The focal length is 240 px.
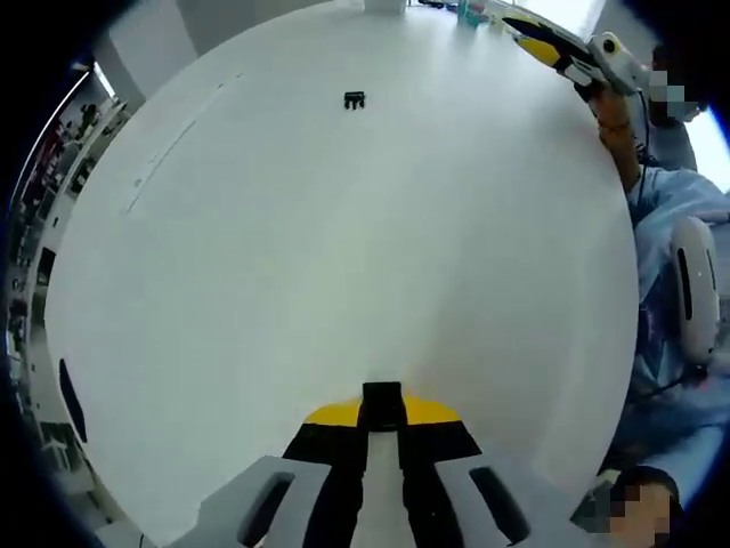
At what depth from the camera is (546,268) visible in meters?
0.142

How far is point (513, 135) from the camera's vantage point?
178mm

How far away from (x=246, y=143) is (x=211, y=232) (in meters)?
0.097

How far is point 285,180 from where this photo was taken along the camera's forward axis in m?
0.160

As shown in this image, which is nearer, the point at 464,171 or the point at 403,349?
the point at 403,349

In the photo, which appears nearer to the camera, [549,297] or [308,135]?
[549,297]

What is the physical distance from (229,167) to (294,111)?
8.7 cm

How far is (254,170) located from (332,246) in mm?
103

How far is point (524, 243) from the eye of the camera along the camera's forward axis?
0.480 feet

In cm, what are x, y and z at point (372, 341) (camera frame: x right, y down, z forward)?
(-0.2, 3.0, 13.1)

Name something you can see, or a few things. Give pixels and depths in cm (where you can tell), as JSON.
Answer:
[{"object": "light blue sleeve", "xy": [673, 228]}, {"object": "pale strip", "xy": [171, 154]}, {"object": "white table", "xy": [342, 263], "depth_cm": 14.3}]

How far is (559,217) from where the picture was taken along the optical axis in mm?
153

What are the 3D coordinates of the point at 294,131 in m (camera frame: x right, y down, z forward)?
(-0.073, -0.139, 0.175)

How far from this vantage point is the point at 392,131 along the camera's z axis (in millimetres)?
172

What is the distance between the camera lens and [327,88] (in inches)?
7.69

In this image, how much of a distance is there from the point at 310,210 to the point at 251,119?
159 millimetres

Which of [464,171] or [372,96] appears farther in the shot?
[372,96]

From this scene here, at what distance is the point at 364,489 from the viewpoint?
0.356 feet
